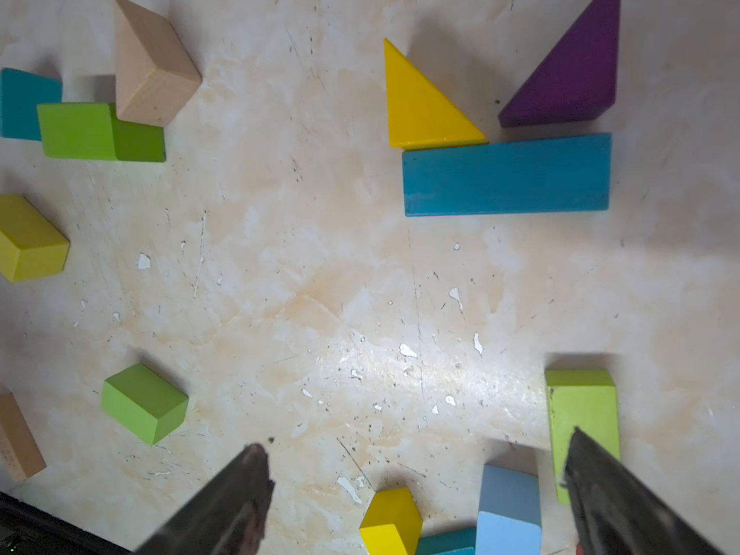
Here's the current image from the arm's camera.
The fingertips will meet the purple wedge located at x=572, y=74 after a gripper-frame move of 5.5 centimetres right, 9.1 centimetres up and 8.3 centimetres forward.
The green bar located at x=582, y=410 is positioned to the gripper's right.
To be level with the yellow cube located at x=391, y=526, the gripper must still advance 4.9 centimetres.
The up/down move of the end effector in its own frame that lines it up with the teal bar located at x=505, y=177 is 5.3 centimetres up.
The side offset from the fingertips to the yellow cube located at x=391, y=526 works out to 1.7 centimetres left.
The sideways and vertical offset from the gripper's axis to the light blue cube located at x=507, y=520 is 4.1 centimetres right and 8.9 centimetres down.
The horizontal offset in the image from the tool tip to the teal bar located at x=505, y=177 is 3.7 centimetres right.
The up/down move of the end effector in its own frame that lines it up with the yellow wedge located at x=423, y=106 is 7.9 centimetres up.
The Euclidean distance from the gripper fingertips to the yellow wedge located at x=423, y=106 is 12.4 centimetres.
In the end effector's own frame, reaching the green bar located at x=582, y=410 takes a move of 7.6 centimetres right, 4.1 centimetres down and 5.5 centimetres forward.
